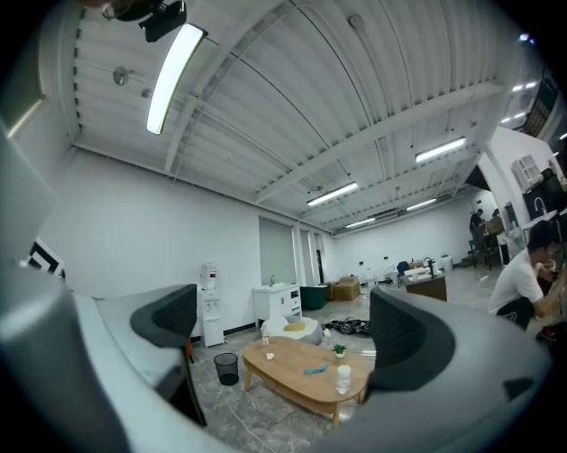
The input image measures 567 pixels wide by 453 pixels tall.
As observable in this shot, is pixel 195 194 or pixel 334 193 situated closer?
pixel 195 194

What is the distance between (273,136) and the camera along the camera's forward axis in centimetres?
166.3

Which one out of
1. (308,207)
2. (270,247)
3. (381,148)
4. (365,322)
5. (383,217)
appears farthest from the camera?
(383,217)

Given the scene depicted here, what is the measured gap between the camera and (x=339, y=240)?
5.937 m

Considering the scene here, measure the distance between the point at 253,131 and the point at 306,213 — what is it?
308.2cm

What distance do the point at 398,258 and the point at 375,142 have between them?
179.89 inches

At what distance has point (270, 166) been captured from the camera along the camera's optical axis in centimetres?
223.3

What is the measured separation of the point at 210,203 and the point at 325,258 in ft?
15.181

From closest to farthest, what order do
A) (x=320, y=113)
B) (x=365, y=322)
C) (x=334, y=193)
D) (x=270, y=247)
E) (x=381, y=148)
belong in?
(x=320, y=113) < (x=365, y=322) < (x=381, y=148) < (x=334, y=193) < (x=270, y=247)

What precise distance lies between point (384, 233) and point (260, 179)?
5.115 metres

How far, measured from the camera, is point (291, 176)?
236.1 cm

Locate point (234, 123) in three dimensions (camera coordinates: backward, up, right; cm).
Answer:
(-139.6, 129.9, -61.1)

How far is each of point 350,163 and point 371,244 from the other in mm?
4086

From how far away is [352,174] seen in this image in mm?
2575

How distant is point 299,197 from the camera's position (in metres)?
3.368

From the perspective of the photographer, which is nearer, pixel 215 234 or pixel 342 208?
pixel 215 234

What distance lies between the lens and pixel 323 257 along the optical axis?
17.334ft

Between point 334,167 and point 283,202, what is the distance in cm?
162.4

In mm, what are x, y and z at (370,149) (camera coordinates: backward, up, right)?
(-1915, 1313, 1520)

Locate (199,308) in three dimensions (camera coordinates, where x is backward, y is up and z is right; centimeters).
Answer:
(-166.5, -124.8, -125.2)

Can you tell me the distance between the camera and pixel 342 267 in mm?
5650

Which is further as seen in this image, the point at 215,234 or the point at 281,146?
the point at 215,234

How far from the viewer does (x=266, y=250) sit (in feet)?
10.769
